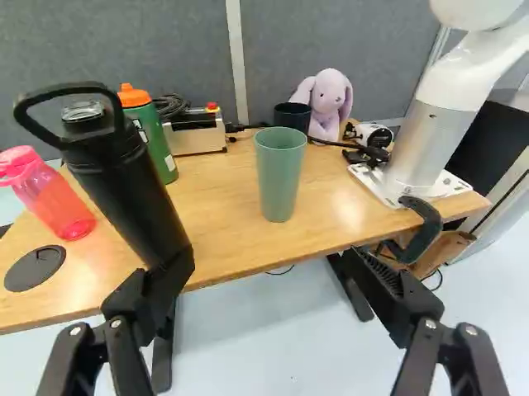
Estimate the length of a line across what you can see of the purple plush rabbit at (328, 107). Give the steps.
True size ~ 19.0 cm
Edges: (310, 76), (340, 126)
Apparent size = sqrt((340 - 310)**2 + (126 - 76)**2) = 58 px
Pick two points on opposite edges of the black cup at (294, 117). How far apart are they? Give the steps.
True size ~ 7.9 cm
Edges: (273, 114), (309, 120)
Apparent size = sqrt((309 - 273)**2 + (120 - 114)**2) = 36 px
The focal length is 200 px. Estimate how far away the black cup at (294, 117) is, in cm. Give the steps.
Depth = focal length * true size / apparent size = 200 * 7.9 / 36 = 43.9 cm
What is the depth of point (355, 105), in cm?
88.5
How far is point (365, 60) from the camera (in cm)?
76.8
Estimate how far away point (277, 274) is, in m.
1.06
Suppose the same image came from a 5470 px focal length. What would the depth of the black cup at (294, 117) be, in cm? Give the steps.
Depth = focal length * true size / apparent size = 5470 * 7.9 / 36 = 1200.4 cm
